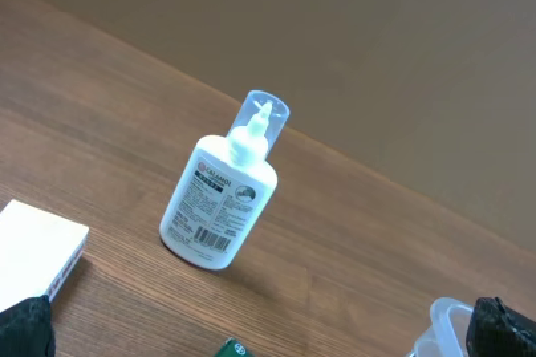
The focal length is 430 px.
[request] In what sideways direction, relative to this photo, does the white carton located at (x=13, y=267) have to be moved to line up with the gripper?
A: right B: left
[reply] A
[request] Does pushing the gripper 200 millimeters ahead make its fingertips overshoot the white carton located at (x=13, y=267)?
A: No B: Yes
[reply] B
